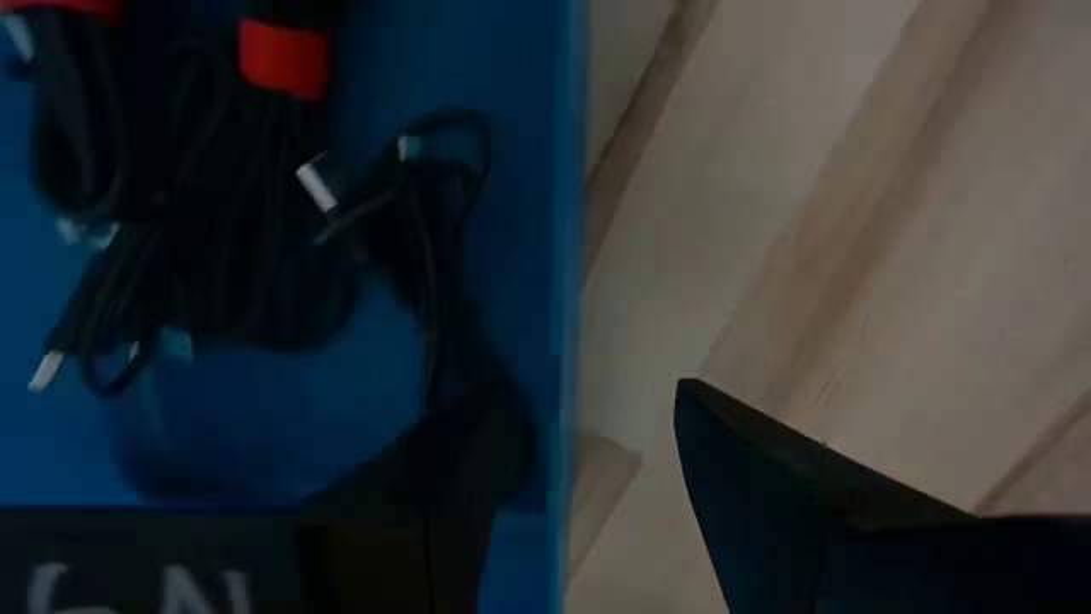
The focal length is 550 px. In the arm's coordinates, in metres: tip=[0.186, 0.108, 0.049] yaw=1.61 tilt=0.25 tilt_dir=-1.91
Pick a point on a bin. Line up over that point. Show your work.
Bin: at (251, 420)
Where the gripper would land: (632, 318)
Offset right in the picture ≈ -0.140 m
Offset up in the picture ≈ -0.046 m
Picture right, in the arm's axes = (cos(yaw), sin(yaw)) = (cos(1.61), sin(1.61)) = (-0.039, 0.999)
Picture up, in the arm's axes = (-sin(yaw), cos(yaw)) = (-0.999, -0.039)
Move = offset right · picture right + offset up · picture up = -0.140 · (-0.039, 0.999) + (-0.046) · (-0.999, -0.039) = (0.051, -0.138) m
Target = tip + move = (0.186, 0.108) + (0.051, -0.138) = (0.237, -0.030) m
Length of the move = √(0.051² + (-0.138)²) = 0.147 m
Lined up already (within 0.02 m)? 0.147 ≥ 0.02, so no
